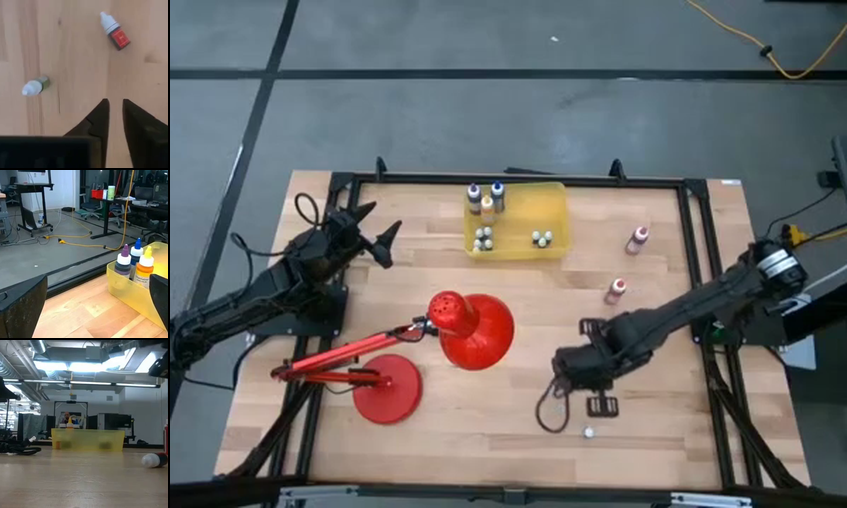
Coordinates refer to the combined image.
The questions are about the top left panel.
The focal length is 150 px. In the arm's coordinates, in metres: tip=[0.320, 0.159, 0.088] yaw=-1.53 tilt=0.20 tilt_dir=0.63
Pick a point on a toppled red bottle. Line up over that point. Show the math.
Toppled red bottle: at (113, 34)
Spot straight below the gripper: (118, 84)
Offset right in the image: about -0.007 m
Offset up in the image: about 0.062 m
Image right, in the arm's axes = (cos(yaw), sin(yaw)) = (cos(-1.53), sin(-1.53)) = (0.041, -0.999)
Image up, in the arm's axes = (-sin(yaw), cos(yaw)) = (0.999, 0.041)
Move = offset right * image right + offset up * image up = -0.007 * (0.041, -0.999) + 0.062 * (0.999, 0.041) = (0.062, 0.010) m
Target = tip + move = (0.320, 0.159) + (0.062, 0.010) = (0.382, 0.169) m
Length of the move = sqrt(0.062^2 + 0.010^2) = 0.063 m
Lined up already (within 0.02 m)? 0.063 >= 0.02, so no
